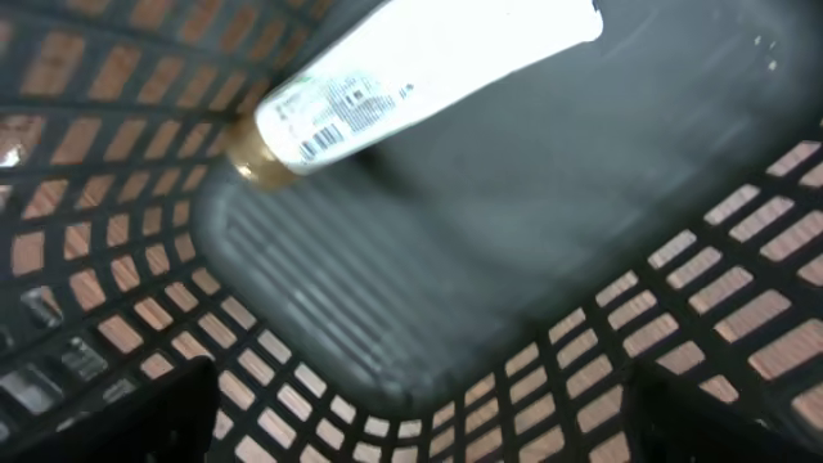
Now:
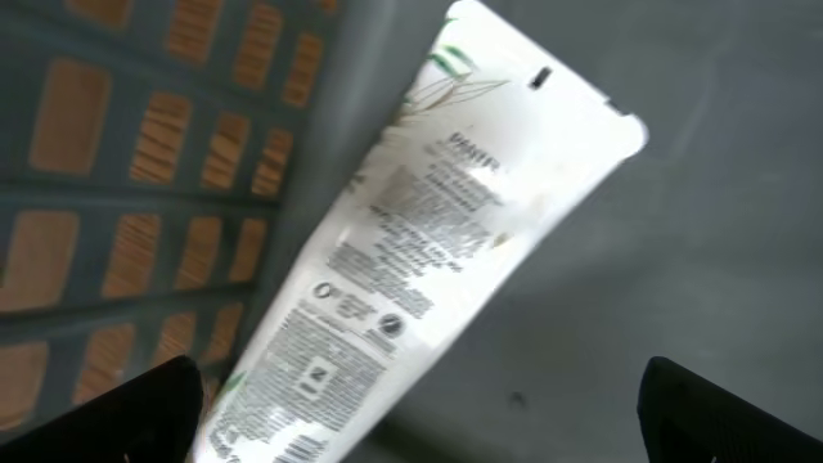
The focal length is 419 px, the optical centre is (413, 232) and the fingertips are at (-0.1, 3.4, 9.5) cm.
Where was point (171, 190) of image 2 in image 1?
out of view
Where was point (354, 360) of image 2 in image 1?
[381, 95]
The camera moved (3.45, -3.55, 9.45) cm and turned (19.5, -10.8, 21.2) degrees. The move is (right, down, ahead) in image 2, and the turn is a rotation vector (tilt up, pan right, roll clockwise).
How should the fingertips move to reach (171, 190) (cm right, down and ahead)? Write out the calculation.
Match in image 1: out of view, so can't triangulate
Depth by eye: about 13.1 cm
Right of the camera = (x - centre x) * depth / focal length = (171 - 413) * 13.1 / 419 = -7.6 cm
Down from the camera = (y - centre y) * depth / focal length = (190 - 232) * 13.1 / 419 = -1.3 cm
Offset = (right, down, depth) - fingertips = (-7.6, -1.3, 13.1) - (-0.1, 3.4, 9.5) = (-7.5, -4.7, 3.6) cm
Would the fingertips close on that exact spot? no
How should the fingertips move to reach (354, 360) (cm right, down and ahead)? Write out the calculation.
Match in image 1: (381, 95)
Lens distortion: small
With the camera's turn undone = (381, 95) rotated by (-19.5, 10.8, -21.2) degrees = (439, 245)
Parallax in y = 245 - 360 = -115 px
Pixels from centre = 245 - 232 = 13 px
Depth = (focal length * move down - pixels from centre * move ahead) / parallax = (419 * (-3.55) - 13 * 9.45) / (-115) = (-1487.45 - 122.85) / (-115) = -1610.3 / (-115) = 14.0 cm
Right of the camera = (x - centre x) * depth / focal length = (354 - 413) * 14.0 / 419 = -2.0 cm
Down from the camera = (y - centre y) * depth / focal length = (360 - 232) * 14.0 / 419 = 4.3 cm
Offset = (right, down, depth) - fingertips = (-2.0, 4.3, 14.0) - (-0.1, 3.4, 9.5) = (-1.9, 0.9, 4.5) cm
Would the fingertips close on that exact spot? no
